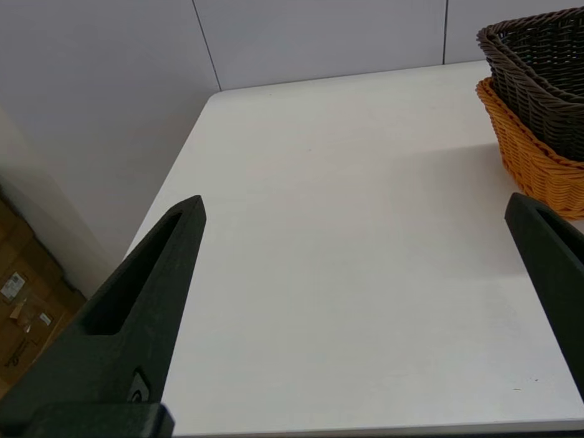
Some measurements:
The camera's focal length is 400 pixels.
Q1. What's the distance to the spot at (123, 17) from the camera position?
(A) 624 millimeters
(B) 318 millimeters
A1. A

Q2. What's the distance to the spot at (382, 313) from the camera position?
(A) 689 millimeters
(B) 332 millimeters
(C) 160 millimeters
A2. B

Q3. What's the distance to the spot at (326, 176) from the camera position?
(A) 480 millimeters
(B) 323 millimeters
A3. A

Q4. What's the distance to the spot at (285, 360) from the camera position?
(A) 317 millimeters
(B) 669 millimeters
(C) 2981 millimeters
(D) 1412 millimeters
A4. A

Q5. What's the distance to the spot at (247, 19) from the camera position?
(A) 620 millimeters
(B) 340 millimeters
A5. A

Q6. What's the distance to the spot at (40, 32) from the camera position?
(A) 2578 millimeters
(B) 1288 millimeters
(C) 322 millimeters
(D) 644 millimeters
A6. D

